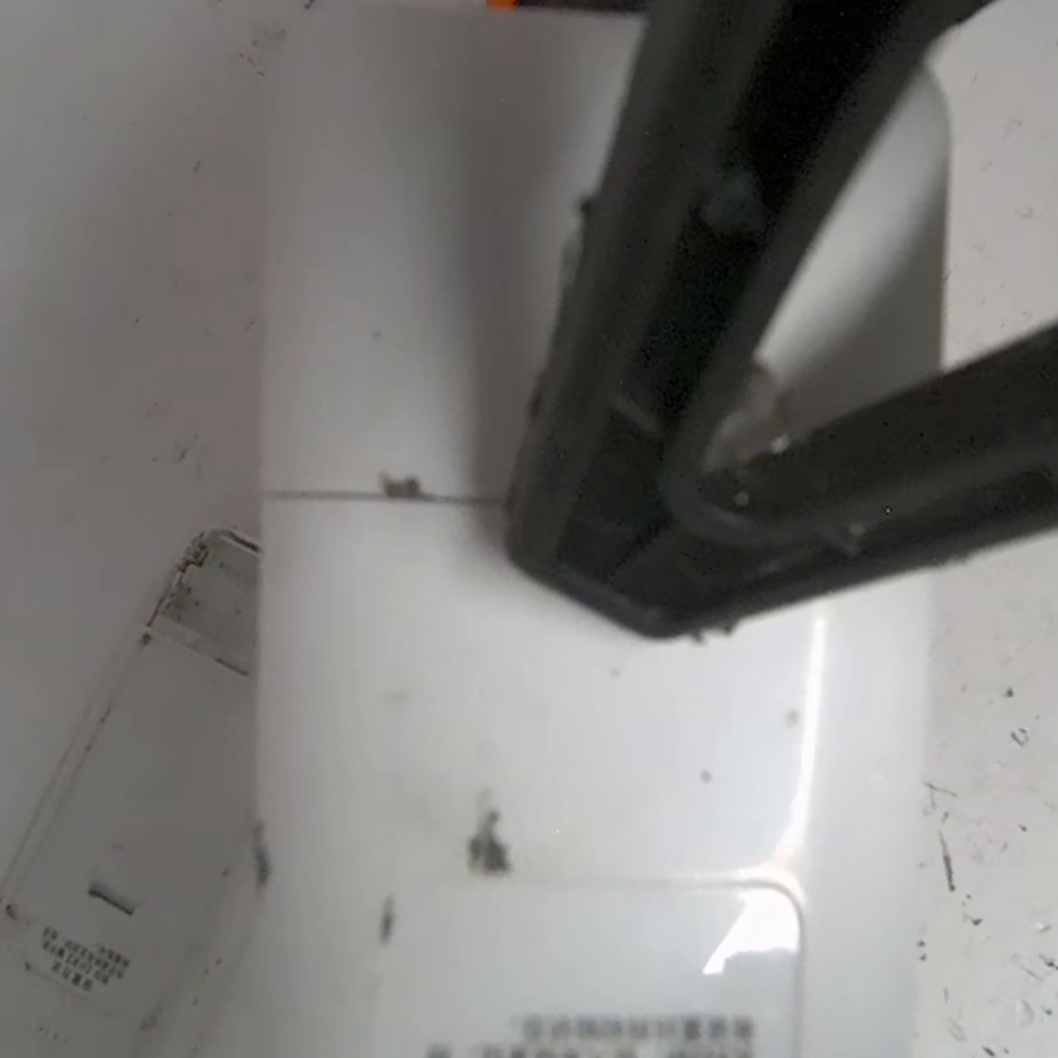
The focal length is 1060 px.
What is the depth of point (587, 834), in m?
0.080
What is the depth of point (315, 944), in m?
0.080
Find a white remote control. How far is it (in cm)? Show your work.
Location: (539, 725)
Opposite edges: (257, 776), (921, 781)
Size in pixels = √((921 − 257)² + (781 − 776)²) = 664 px
Real size ≈ 5.2 cm
Distance from the camera = focal length × real size / size in pixels = 1060 × 5.2 / 664 = 8.3 cm
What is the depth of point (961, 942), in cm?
23.2
